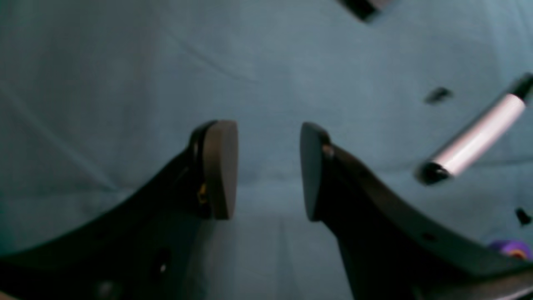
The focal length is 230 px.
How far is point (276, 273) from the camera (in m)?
0.173
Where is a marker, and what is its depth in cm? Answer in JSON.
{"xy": [475, 137], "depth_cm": 19.1}
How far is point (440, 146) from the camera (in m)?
0.197
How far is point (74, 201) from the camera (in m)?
0.172
